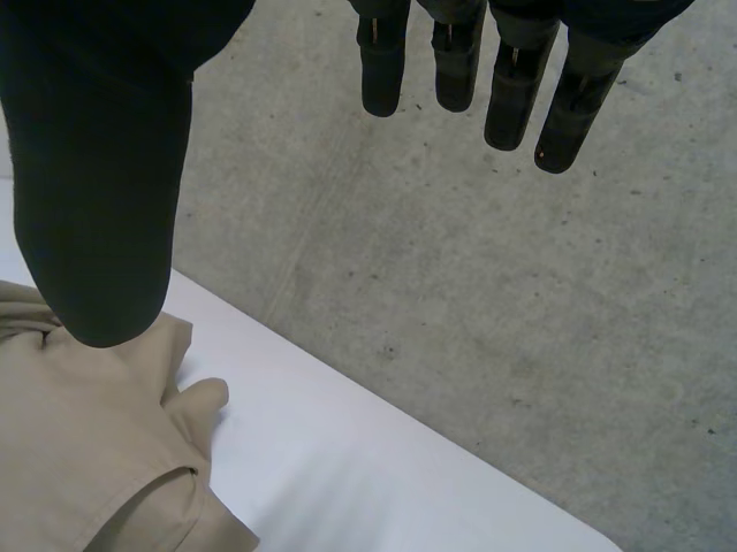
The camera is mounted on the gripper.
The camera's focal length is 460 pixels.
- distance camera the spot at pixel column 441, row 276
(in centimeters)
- 68.8 centimeters
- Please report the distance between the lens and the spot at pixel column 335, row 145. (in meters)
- 0.714 meters
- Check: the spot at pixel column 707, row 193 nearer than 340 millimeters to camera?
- Nope
